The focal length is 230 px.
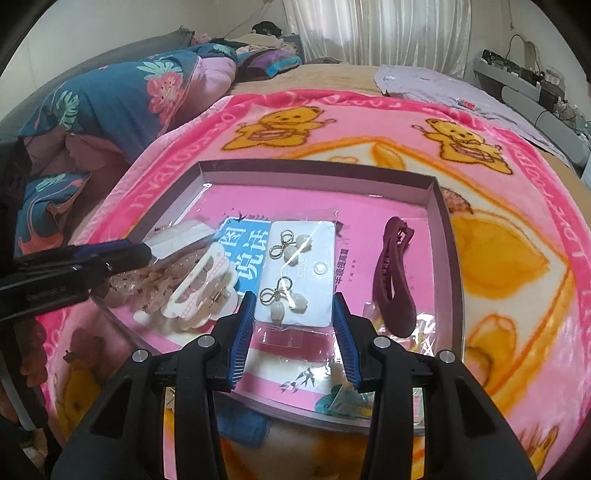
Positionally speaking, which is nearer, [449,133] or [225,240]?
[225,240]

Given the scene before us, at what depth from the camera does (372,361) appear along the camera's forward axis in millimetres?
69

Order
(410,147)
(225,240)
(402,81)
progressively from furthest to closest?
1. (402,81)
2. (410,147)
3. (225,240)

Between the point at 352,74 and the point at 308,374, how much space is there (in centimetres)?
113.3

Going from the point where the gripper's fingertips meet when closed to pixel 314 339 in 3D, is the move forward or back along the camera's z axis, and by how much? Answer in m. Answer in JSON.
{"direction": "forward", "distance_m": 0.020}

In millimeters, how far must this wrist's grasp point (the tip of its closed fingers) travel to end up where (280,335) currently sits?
41

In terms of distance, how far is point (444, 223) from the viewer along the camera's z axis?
0.165 m

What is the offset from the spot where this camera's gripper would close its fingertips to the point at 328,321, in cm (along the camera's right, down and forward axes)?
(1.7, 0.4, -1.8)

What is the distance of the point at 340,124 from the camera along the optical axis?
15.12 inches

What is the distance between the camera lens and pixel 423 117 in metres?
0.390

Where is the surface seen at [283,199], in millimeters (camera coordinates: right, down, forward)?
(-12, -49, 256)

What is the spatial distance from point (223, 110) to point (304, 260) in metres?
0.536

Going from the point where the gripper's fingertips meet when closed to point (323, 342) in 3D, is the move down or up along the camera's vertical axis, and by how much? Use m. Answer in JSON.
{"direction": "down", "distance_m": 0.033}

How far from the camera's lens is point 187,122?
0.561m

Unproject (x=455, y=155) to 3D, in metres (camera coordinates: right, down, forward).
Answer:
(0.271, -0.146, 0.286)

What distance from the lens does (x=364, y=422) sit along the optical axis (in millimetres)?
96

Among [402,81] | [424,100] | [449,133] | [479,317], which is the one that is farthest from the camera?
[402,81]

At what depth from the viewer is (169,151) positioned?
16.53 inches

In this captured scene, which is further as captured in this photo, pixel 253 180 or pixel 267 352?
pixel 253 180

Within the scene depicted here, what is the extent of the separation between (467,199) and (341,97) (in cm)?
41.5

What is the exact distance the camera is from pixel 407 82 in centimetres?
63.9

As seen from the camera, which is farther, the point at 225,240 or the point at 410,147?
the point at 410,147

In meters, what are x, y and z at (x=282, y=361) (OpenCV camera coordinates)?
(-0.007, 0.082, 0.141)

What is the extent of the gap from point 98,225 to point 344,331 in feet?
1.469

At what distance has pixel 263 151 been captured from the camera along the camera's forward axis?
13.44 inches

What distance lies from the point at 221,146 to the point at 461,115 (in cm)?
57.8

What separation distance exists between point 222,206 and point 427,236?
0.231m
